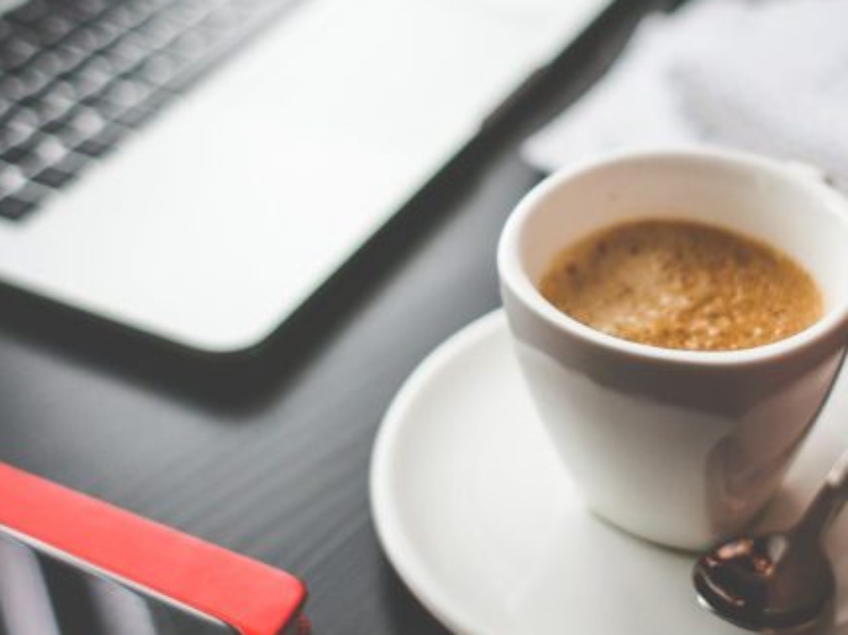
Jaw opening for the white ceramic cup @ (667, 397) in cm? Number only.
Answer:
7.8
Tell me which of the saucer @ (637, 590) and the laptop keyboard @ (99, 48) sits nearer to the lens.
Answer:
saucer
